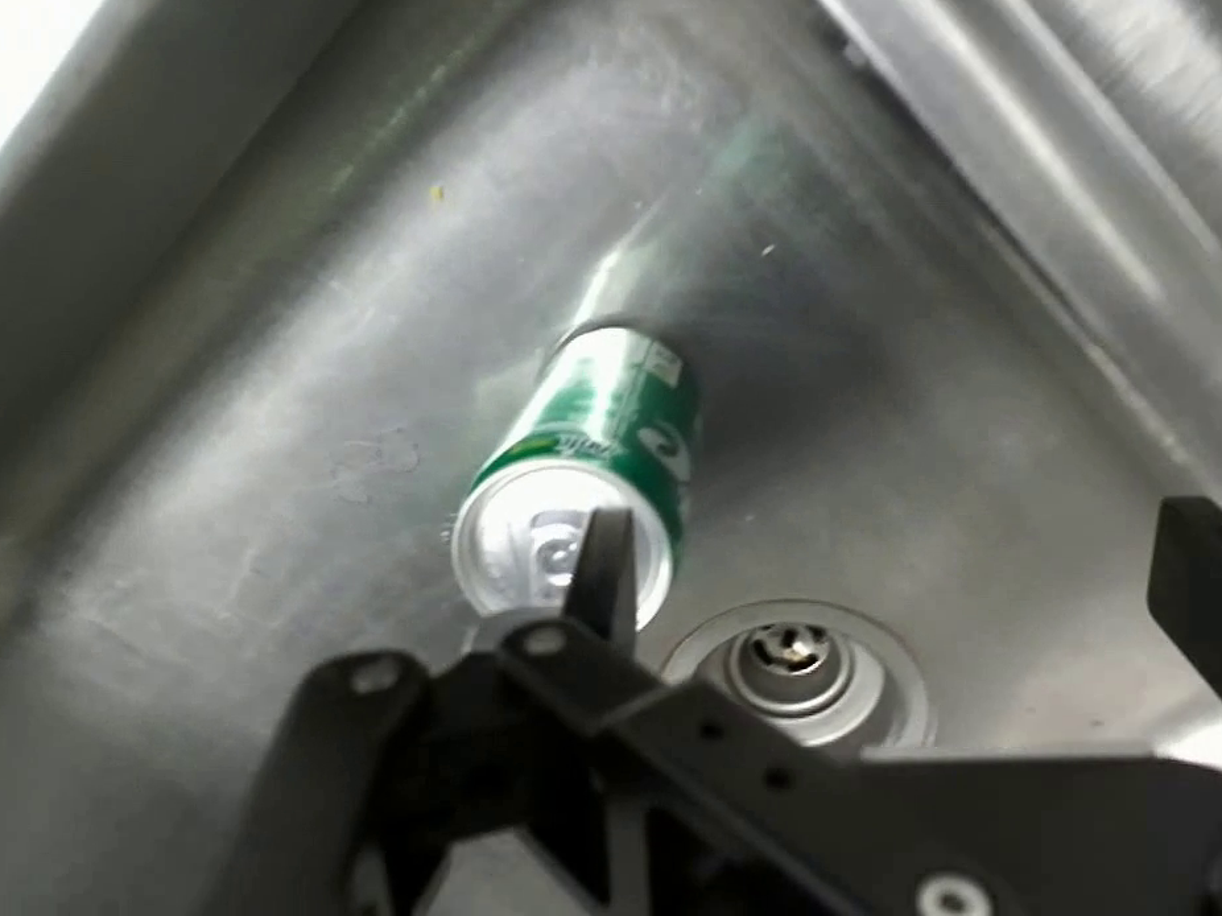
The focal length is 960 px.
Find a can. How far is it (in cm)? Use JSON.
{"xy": [594, 452], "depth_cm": 23.3}
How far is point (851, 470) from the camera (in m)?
0.343
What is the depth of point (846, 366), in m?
0.326
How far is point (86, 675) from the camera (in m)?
0.367
